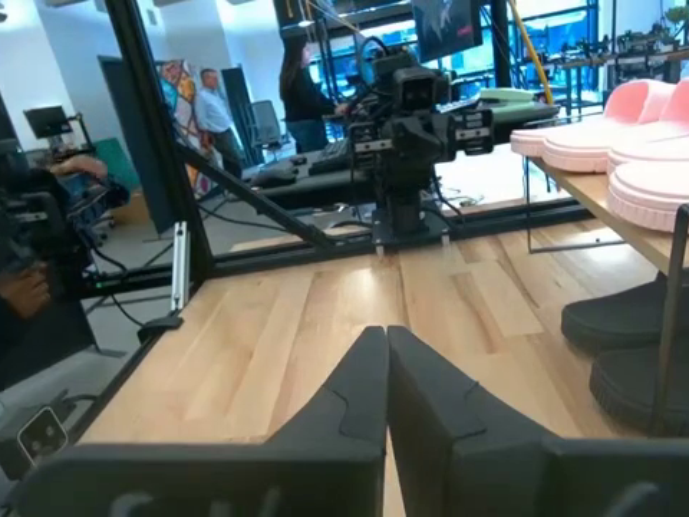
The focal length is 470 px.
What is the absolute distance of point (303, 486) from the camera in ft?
0.115

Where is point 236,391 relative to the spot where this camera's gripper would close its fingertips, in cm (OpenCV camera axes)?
(-12.1, 11.7, 36.5)

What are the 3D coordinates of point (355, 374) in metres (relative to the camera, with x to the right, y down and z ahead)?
(0.002, 0.020, 0.078)

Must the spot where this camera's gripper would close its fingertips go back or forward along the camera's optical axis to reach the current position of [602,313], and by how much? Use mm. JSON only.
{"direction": "forward", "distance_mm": 318}

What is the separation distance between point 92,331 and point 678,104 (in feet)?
8.923

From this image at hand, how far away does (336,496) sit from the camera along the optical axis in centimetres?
3.5

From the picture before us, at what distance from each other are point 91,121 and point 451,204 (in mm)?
4077

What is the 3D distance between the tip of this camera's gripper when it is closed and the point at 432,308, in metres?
0.468

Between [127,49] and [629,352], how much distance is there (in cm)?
72.6

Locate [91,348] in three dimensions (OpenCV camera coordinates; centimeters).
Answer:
(-134.8, 47.8, 244.9)

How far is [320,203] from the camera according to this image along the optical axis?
108.9 cm

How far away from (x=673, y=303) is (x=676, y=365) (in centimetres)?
12.1

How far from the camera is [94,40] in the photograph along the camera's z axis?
3.977 m

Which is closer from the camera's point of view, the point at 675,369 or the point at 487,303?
the point at 675,369

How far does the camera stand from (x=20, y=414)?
40.7 centimetres

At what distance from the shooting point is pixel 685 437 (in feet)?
1.024

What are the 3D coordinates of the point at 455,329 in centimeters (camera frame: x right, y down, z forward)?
(12.2, 7.8, 51.0)

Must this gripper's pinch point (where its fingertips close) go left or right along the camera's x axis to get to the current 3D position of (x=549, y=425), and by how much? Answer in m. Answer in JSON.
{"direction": "right", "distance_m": 0.147}

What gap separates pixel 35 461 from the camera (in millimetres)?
393

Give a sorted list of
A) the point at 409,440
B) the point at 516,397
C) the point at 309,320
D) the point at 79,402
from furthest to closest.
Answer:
1. the point at 309,320
2. the point at 79,402
3. the point at 516,397
4. the point at 409,440

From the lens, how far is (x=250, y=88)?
14.532 ft

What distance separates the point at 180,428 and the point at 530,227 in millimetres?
596

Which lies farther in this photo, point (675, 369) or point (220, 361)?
point (220, 361)

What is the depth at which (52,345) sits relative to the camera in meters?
2.291

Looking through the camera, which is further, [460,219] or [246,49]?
[246,49]

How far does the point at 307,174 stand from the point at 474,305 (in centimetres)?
70.8

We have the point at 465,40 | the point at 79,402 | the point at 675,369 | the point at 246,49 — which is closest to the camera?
the point at 675,369
